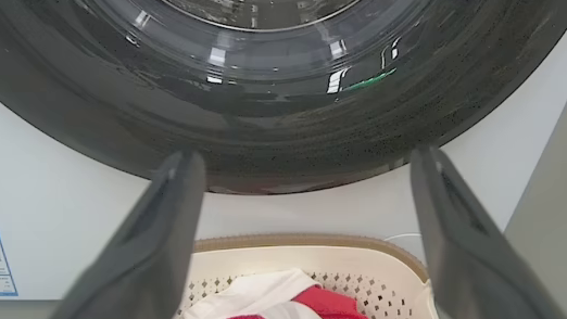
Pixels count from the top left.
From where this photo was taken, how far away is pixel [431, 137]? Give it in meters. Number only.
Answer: 0.439
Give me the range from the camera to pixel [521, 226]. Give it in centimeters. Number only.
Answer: 81.7
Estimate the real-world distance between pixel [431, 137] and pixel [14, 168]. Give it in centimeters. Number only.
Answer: 37.2
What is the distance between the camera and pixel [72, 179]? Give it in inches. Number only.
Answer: 20.0
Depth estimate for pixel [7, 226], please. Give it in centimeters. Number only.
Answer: 54.4
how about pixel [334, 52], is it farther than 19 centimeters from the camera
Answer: Yes.
